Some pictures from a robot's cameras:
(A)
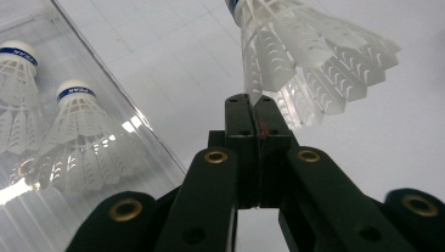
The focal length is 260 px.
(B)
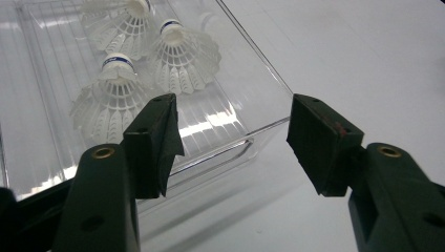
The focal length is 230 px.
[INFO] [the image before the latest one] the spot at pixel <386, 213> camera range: 6 centimeters
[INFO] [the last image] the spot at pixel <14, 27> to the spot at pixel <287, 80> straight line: 28 centimeters
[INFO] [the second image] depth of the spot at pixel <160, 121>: 9 centimeters
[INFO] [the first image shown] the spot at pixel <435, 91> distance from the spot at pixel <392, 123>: 8 centimeters
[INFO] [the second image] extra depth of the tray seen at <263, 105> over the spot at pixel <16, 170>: 7 centimeters
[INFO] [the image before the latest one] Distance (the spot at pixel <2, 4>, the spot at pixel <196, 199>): 28 centimeters
